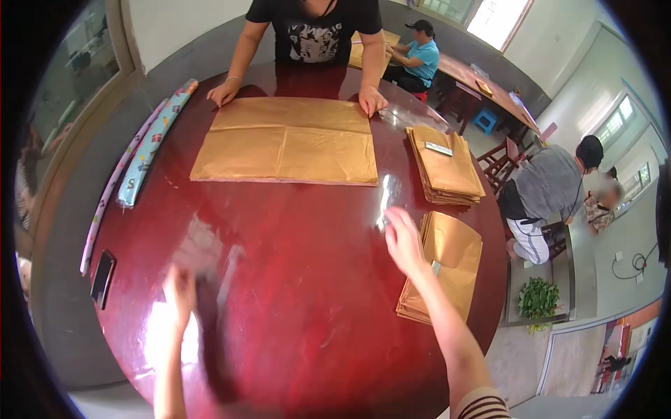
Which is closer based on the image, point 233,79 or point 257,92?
point 233,79

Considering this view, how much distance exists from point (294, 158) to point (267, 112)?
20.6cm

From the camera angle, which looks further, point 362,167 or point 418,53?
point 418,53

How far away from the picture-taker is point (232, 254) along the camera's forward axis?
16.01 inches

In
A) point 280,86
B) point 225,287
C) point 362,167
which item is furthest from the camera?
point 280,86

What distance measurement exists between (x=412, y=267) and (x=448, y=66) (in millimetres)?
2707

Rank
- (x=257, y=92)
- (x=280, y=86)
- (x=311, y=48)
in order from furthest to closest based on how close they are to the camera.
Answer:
(x=280, y=86)
(x=257, y=92)
(x=311, y=48)

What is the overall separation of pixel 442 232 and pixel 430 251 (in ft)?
0.190

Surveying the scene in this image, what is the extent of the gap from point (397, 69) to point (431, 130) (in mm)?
1925

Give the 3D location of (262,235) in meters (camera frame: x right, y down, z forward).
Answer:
(-0.180, 0.050, 0.445)

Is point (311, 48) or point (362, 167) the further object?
point (311, 48)

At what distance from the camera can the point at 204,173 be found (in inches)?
18.26

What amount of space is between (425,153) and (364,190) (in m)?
0.232

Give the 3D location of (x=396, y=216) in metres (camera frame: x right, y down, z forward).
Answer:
(0.103, 0.007, 0.420)

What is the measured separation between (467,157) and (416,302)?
1.540ft

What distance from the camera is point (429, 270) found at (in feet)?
1.199

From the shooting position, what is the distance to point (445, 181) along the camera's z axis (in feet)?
1.749

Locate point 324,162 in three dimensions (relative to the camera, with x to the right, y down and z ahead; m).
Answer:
(-0.052, -0.128, 0.541)

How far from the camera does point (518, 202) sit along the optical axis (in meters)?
0.895

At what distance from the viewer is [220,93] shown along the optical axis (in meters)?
0.560

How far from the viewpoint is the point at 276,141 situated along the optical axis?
0.536m

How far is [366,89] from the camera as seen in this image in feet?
2.152

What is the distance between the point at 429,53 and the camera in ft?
4.820
